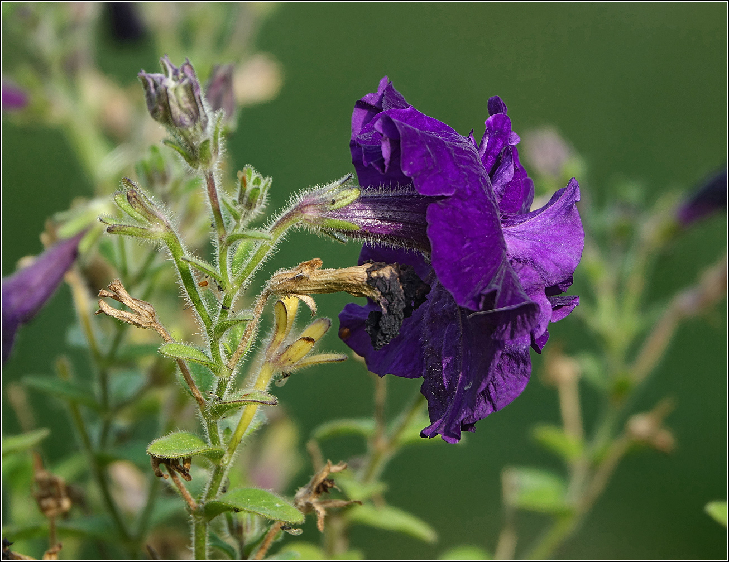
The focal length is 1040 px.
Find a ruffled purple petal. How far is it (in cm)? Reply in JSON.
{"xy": [461, 219], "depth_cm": 18.2}
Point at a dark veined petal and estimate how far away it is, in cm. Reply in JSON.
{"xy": [373, 140], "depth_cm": 19.6}
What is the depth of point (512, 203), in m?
0.204
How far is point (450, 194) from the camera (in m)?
0.181
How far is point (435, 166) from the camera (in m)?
0.182
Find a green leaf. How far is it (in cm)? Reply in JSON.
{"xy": [254, 505], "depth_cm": 18.0}
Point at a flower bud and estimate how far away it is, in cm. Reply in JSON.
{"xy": [175, 96], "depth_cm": 18.5}
